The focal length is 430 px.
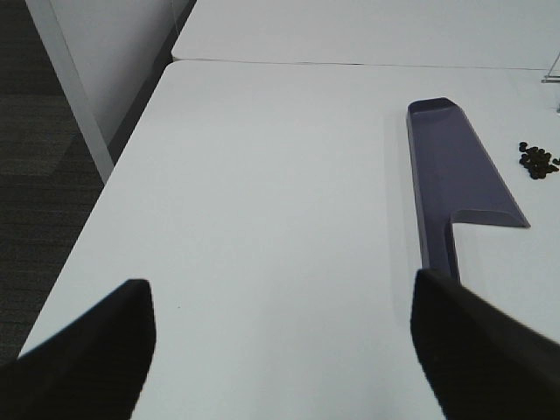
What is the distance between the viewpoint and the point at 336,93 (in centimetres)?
62.0

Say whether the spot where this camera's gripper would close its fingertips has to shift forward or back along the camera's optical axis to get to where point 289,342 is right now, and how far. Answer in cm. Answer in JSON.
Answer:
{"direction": "forward", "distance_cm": 25.1}

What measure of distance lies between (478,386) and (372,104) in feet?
1.78

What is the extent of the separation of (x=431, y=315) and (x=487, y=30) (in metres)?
0.77

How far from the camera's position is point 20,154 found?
5.376 ft

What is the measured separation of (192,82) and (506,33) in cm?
52.4

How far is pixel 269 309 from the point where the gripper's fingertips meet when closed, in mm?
283

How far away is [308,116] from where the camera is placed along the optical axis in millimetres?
584

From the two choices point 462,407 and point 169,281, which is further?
point 169,281

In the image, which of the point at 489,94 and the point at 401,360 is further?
the point at 489,94

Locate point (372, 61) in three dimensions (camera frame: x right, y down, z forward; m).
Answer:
(0.146, -0.201, 0.676)

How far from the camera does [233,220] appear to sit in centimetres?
46.4

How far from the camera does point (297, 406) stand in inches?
13.26

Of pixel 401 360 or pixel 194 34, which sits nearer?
pixel 401 360

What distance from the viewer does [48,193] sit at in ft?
4.92

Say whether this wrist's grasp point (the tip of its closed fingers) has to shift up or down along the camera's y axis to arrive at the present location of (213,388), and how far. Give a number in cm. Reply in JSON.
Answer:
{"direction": "down", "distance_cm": 12.6}

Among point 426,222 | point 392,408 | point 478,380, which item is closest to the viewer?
point 478,380

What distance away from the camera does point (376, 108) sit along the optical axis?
0.59 meters

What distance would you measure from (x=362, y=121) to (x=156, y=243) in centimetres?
30.9

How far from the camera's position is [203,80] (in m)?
0.65

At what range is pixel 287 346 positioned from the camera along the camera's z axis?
36.9 centimetres

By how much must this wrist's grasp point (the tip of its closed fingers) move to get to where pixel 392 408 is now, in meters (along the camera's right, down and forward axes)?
(0.088, 0.135, 0.214)

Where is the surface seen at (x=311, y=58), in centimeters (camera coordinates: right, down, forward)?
(5.3, -21.1, 68.7)

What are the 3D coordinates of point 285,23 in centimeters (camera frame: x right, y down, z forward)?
(1.3, -29.5, 76.3)

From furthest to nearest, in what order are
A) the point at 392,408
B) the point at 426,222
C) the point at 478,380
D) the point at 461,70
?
1. the point at 461,70
2. the point at 426,222
3. the point at 392,408
4. the point at 478,380

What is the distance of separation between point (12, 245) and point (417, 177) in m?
1.32

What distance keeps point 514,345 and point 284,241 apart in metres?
0.36
